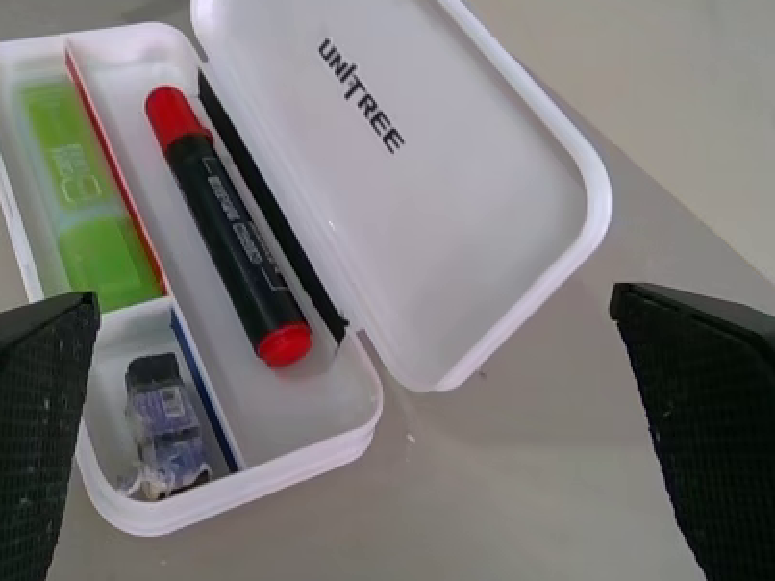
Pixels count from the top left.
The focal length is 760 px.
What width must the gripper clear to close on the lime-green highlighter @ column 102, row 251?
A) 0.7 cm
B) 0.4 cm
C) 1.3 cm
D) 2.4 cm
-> D) 2.4 cm
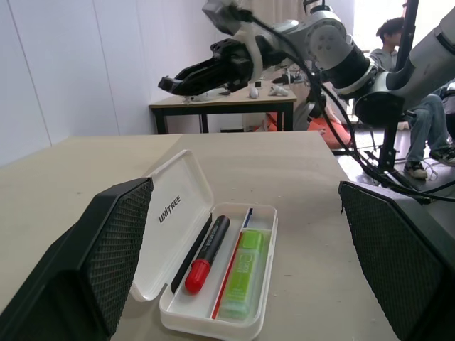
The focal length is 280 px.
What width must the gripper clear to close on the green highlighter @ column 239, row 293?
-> 2.4 cm
